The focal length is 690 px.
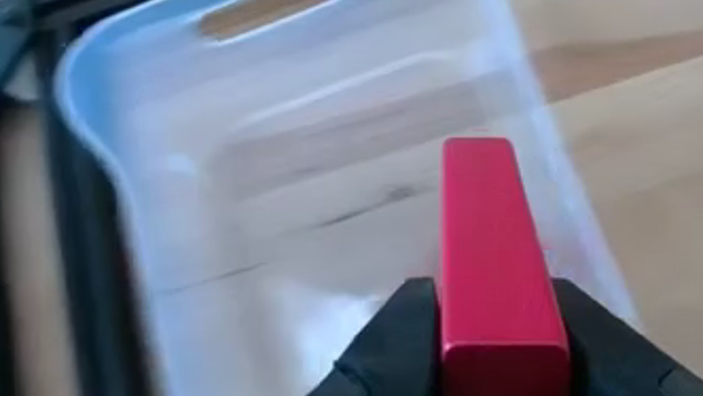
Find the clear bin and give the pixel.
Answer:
[293, 106]

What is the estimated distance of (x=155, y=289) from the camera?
0.953ft

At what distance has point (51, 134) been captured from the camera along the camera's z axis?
29.9 centimetres

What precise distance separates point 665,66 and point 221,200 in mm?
187

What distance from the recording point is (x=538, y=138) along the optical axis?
0.264m

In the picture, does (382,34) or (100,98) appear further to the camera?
(100,98)

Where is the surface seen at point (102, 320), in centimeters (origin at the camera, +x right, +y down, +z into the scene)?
(-9.5, 4.7, 27.5)

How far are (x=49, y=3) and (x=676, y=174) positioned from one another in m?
0.273

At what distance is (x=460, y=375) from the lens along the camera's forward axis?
7.5cm

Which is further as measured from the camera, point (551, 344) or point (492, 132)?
point (492, 132)

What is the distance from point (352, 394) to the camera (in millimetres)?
69

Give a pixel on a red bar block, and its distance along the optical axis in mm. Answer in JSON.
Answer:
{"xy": [490, 242], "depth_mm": 96}

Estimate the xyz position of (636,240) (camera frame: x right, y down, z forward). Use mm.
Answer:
(106, 16, 245)

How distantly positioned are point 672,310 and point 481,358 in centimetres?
19.3

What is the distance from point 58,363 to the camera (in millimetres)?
294

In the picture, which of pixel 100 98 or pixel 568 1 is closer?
pixel 568 1

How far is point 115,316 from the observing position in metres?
0.276

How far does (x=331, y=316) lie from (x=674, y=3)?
0.606ft

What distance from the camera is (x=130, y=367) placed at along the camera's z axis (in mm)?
274
